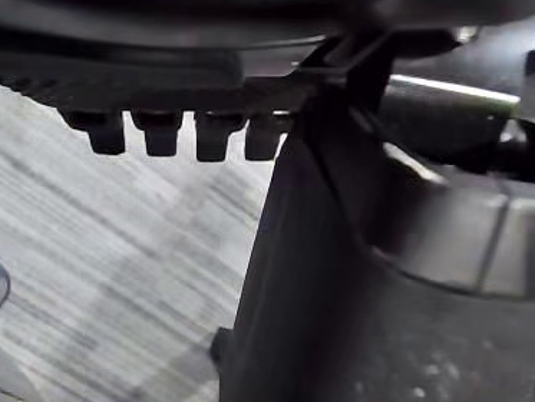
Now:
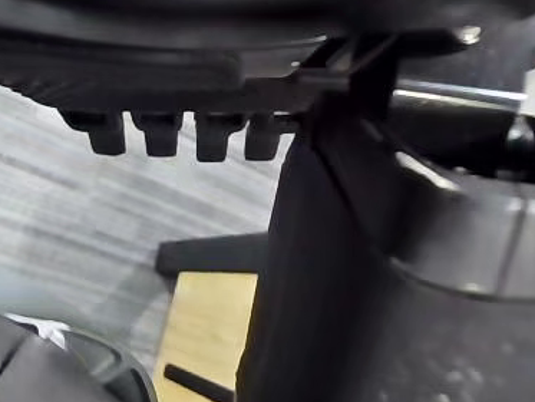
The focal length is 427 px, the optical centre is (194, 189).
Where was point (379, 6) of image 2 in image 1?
on the gripper
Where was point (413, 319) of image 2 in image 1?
moved
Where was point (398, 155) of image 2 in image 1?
on the gripper
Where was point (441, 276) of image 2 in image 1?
moved
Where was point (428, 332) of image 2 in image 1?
moved
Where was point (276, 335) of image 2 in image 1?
on the gripper
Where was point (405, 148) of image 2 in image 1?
on the gripper
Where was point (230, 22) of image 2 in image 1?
on the gripper
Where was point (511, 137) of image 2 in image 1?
on the gripper
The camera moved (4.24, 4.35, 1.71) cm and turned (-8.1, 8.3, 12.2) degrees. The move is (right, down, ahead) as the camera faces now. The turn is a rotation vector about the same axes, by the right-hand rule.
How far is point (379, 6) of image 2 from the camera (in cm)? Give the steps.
Same point in image 1: it moves with the camera, so can't triangulate
Depth by eye ≈ 4.6 cm
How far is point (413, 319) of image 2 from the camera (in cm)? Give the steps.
Same point in image 1: it moved, so can't triangulate
Depth by eye ≈ 4.5 cm
